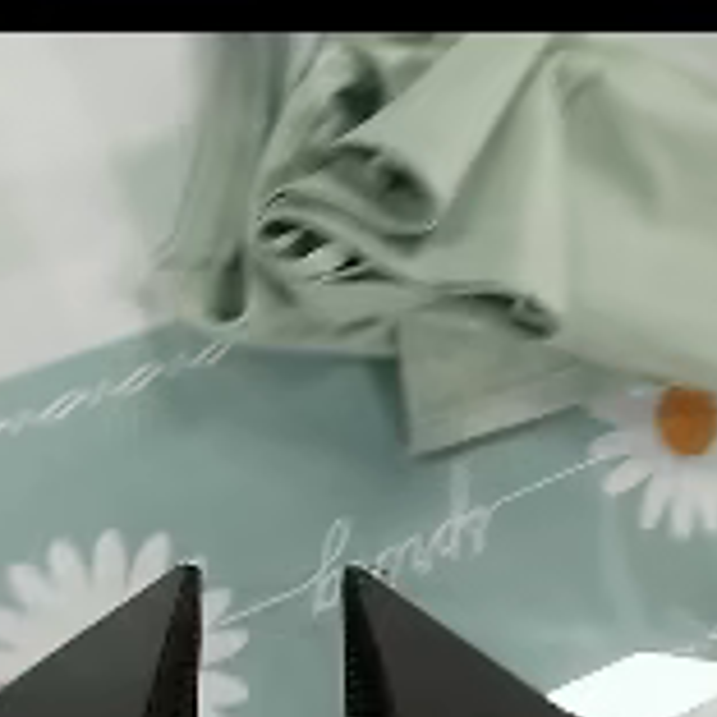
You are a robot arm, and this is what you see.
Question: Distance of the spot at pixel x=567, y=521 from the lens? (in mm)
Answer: 538 mm

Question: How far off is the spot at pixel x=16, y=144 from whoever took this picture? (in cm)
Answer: 44.0 cm

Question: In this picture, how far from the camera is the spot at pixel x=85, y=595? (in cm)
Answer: 44.5 cm

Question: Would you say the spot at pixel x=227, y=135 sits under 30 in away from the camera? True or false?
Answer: true

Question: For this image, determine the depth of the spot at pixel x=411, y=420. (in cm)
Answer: 50.6 cm

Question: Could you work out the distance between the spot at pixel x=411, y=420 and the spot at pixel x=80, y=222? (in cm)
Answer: 17.1 cm

